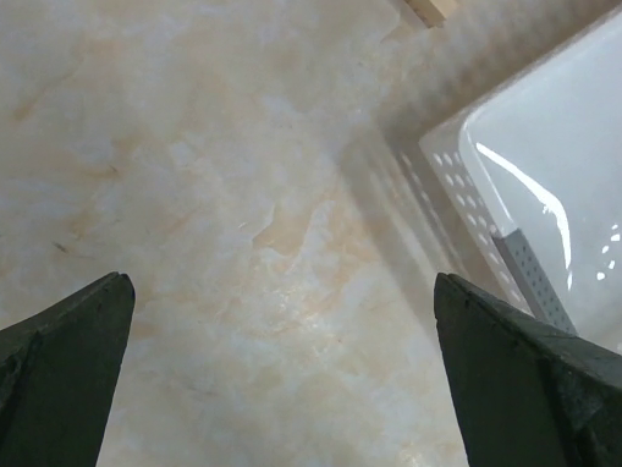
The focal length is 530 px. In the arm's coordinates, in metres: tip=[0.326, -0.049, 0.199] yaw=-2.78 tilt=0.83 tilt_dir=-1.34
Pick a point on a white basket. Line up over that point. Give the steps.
White basket: at (616, 159)
Spot straight below the gripper: (238, 235)
Offset right in the picture ≈ 0.269 m
Offset up in the picture ≈ 0.052 m
Picture right, in the arm's axes = (cos(yaw), sin(yaw)) = (cos(-2.78), sin(-2.78)) = (-0.935, -0.354)
Picture up, in the arm's axes = (-sin(yaw), cos(yaw)) = (0.354, -0.935)
Move = offset right × picture right + offset up × picture up = 0.269 × (-0.935, -0.354) + 0.052 × (0.354, -0.935) = (-0.233, -0.144) m
Target = tip + move = (0.326, -0.049) + (-0.233, -0.144) = (0.093, -0.193) m
Length of the move = √((-0.233)² + (-0.144)²) = 0.274 m
Already lined up (within 0.02 m)? 0.274 ≥ 0.02, so no
